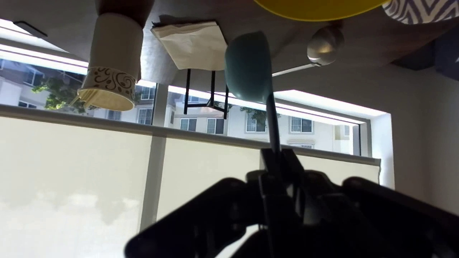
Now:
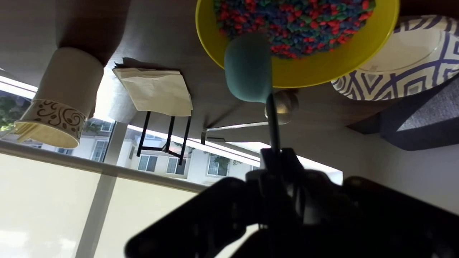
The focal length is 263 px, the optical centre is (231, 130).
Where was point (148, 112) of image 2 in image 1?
[188, 70]
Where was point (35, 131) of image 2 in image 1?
[95, 97]
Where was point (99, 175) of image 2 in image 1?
[150, 137]
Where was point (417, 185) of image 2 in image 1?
out of view
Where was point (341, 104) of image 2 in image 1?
[391, 33]
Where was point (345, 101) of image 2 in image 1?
[397, 30]
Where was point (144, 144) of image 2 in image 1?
[189, 102]
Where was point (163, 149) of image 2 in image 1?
[208, 104]
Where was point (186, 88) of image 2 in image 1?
[223, 39]
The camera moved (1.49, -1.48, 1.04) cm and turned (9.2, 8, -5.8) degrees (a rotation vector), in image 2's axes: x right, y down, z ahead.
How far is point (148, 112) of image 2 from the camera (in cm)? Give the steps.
Match in image 1: (188, 70)
Lens distortion: small
Corrected for the turn = (188, 70) rotated by (-9.2, -8, 5.8) degrees = (155, 106)
Disparity in x = 155 − 148 = 7 px, too small to triangulate
Depth by eye ≈ 65.6 cm
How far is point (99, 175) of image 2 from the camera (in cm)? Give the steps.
Match in image 1: (150, 137)
Lens distortion: small
Corrected for the turn = (150, 137) rotated by (-9.2, -8, 5.8) degrees = (104, 171)
Disparity in x = 104 − 99 = 5 px, too small to triangulate
Depth by eye ≈ 107.4 cm
